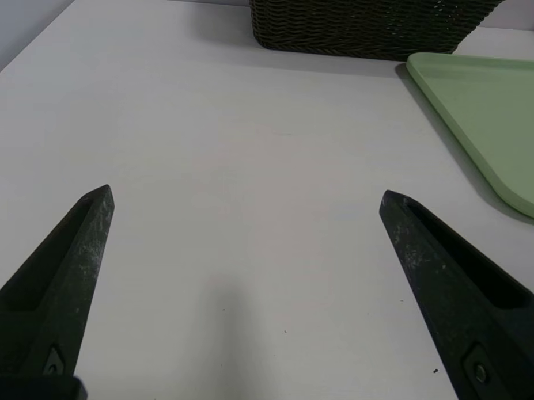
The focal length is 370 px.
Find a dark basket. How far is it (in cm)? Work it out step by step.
Pixel: (380, 29)
Edge pixels: (253, 30), (472, 30)
Size in the image = 472 - 253 = 219 px
Real size ≈ 24.0 cm
Depth = focal length * real size / size in the image = 370 * 24.0 / 219 = 40.5 cm
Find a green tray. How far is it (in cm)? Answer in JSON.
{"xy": [508, 102], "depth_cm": 37.8}
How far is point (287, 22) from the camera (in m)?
0.409
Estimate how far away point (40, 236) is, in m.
0.223
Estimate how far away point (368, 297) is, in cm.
20.6
